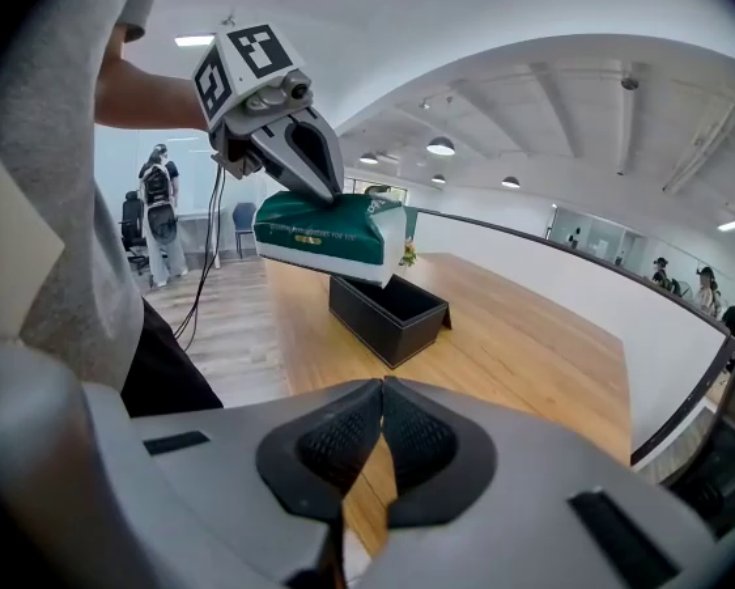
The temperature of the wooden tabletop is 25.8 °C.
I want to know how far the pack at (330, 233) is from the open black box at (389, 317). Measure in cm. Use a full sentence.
The pack at (330, 233) and the open black box at (389, 317) are 16.1 cm apart.
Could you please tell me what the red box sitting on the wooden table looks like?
The box on the table is actually black rather than red, and it is open at the top.
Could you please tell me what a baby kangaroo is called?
A joey.
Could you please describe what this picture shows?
In a bright office-like room, a gripper holds a green and white package near an open black box on a wooden table, with another gripper's jaws in the foreground and people in the background.
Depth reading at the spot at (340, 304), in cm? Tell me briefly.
The camera depth at the spot at (340, 304) is 39.6 cm.
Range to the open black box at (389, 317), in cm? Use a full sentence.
The range from the camera to the open black box at (389, 317) is 28.9 cm.
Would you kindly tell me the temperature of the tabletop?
The tabletop's temperature is 25.8 °C.
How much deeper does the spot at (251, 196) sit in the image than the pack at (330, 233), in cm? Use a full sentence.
With the pack at (330, 233) set to zero depth, the spot at (251, 196) sits at 288.8 cm.
